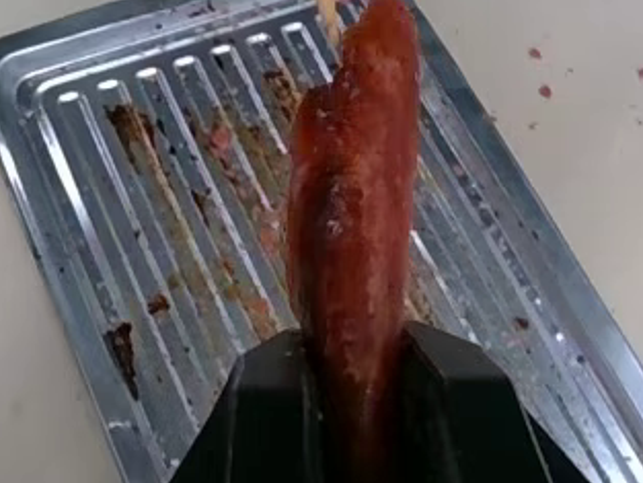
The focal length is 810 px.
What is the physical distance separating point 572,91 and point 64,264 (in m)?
0.17

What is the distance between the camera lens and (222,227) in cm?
22.9

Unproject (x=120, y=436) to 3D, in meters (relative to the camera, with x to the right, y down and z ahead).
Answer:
(-0.050, 0.048, 0.197)

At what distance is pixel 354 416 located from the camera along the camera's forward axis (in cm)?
8.2

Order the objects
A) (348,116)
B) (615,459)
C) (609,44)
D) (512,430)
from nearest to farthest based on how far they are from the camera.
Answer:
(512,430) < (348,116) < (615,459) < (609,44)

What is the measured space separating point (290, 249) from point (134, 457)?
0.12 m

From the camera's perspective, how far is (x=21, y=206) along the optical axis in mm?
220

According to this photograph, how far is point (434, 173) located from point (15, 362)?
13.0 centimetres

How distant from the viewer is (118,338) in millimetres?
208

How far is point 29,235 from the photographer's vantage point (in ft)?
0.71

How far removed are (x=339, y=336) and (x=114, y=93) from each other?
0.18 meters

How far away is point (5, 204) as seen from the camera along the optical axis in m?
0.23

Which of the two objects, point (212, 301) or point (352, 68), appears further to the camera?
point (212, 301)

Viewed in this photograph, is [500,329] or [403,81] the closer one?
[403,81]

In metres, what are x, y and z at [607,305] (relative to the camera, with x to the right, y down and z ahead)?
(0.084, 0.019, 0.241)

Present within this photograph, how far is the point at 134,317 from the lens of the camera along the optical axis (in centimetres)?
21.2

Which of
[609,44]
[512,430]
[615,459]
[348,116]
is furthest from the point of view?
[609,44]

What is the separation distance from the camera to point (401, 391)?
0.09m

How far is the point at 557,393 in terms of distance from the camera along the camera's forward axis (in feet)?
0.73

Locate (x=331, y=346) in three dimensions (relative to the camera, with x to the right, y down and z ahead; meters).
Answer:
(0.001, 0.011, 0.084)

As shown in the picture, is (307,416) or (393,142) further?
(393,142)

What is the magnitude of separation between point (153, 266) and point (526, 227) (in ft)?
0.35

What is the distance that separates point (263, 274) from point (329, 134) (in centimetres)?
13.7
